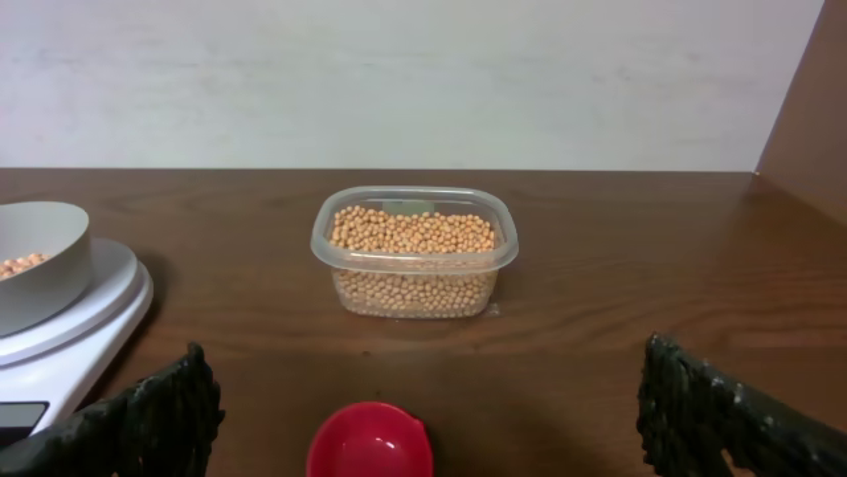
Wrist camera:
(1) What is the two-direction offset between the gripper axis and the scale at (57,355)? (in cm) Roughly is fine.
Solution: It's 23 cm left and 11 cm down in the gripper's frame.
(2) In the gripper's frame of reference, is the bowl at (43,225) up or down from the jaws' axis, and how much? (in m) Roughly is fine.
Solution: The TCP, moving up or down in the end effector's frame to center on the bowl at (43,225), needs to go 0.05 m down.
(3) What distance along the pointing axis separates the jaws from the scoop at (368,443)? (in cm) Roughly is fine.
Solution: Looks like 10 cm.
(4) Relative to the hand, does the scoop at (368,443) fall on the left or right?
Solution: It's left for the scoop at (368,443).
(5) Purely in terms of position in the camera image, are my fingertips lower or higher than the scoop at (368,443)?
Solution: In the camera image, the fingertips appear higher than the scoop at (368,443).
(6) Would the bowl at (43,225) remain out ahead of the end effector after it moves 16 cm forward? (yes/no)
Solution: yes
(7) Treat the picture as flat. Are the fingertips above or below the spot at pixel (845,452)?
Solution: The fingertips appear above the spot at pixel (845,452) in the picture.
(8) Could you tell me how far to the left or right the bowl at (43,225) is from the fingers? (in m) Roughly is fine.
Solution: Should be 0.29 m left.
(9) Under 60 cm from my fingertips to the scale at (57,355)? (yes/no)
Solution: yes
